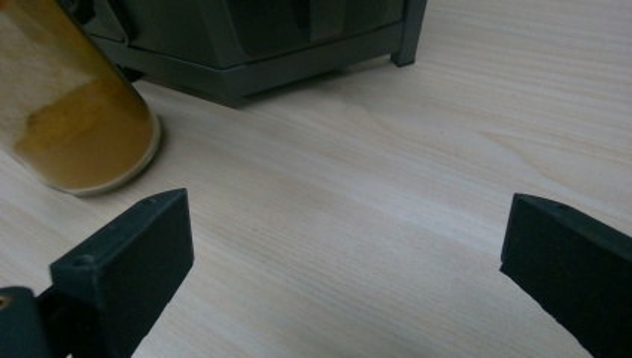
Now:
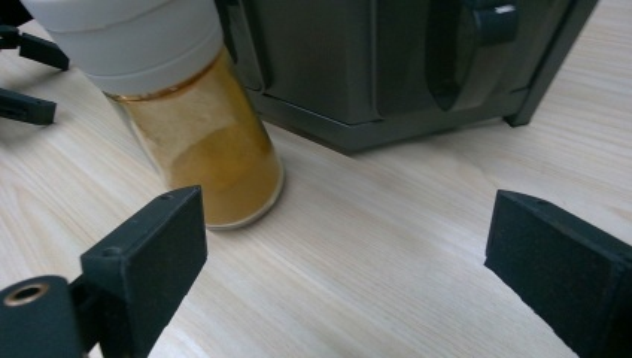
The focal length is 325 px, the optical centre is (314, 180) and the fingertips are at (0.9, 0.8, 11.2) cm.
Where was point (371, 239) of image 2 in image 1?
[261, 190]
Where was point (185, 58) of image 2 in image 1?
out of view
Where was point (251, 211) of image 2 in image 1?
[122, 170]
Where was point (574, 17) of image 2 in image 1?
out of view
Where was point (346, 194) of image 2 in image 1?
[229, 145]
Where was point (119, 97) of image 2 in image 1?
out of view
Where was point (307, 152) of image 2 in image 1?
[189, 108]
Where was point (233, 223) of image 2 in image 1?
[101, 185]
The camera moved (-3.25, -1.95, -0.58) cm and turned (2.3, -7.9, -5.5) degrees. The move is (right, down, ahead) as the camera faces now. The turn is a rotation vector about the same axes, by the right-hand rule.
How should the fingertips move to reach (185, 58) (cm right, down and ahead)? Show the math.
Match in image 1: out of view, so can't triangulate
Depth: about 10.3 cm
Right of the camera = (x - centre x) * depth / focal length = (185 - 314) * 10.3 / 325 = -4.1 cm
Down from the camera = (y - centre y) * depth / focal length = (58 - 180) * 10.3 / 325 = -3.9 cm
Offset = (right, down, depth) - fingertips = (-4.1, -3.9, 10.3) - (0.9, 0.8, 11.2) = (-5.0, -4.7, -0.9) cm
Between the fingers? no
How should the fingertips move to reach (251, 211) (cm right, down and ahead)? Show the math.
Match in image 1: (122, 170)
Lens distortion: small
Without the rotation = (122, 170) rotated by (-2.3, 7.9, 5.5) degrees = (179, 168)
Disparity in x = 179 - 251 = -72 px
Pixels from centre = 179 - 314 = -135 px
Depth = (focal length * move right - pixels from centre * move ahead) / disparity = (325 * (-3.25) - (-135) * (-0.58)) / (-72) = (-1056.25 - 78.3) / (-72) = -1134.55 / (-72) = 15.8 cm
Right of the camera = (x - centre x) * depth / focal length = (251 - 314) * 15.8 / 325 = -3.1 cm
Down from the camera = (y - centre y) * depth / focal length = (211 - 180) * 15.8 / 325 = 1.5 cm
Offset = (right, down, depth) - fingertips = (-3.1, 1.5, 15.8) - (0.9, 0.8, 11.2) = (-4.0, 0.7, 4.6) cm
Between the fingers? no
